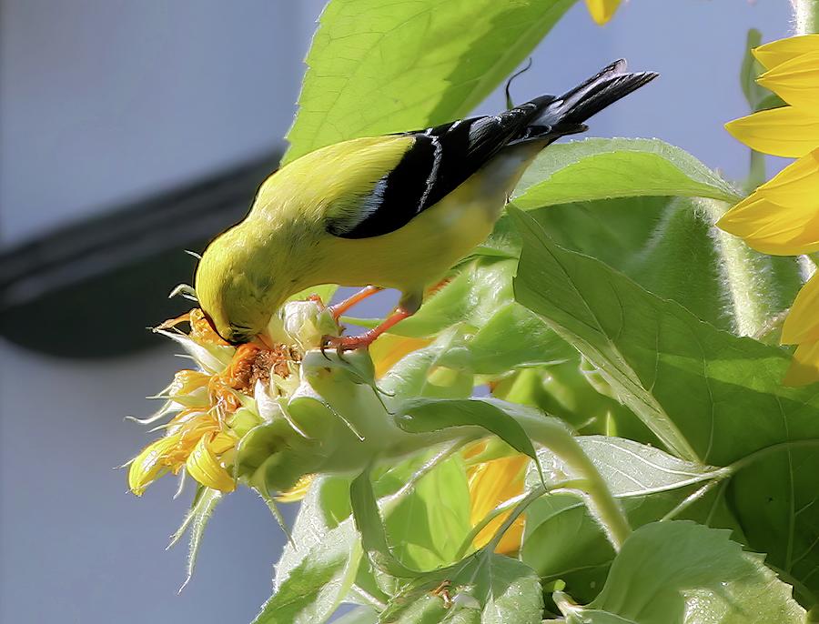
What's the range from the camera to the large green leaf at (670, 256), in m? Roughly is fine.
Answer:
~0.42 m
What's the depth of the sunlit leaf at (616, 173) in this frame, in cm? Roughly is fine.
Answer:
~37 cm
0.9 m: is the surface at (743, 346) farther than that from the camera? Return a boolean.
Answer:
false
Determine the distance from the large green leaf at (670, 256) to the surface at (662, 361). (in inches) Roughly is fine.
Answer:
~2 in
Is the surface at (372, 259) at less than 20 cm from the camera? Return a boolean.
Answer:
false
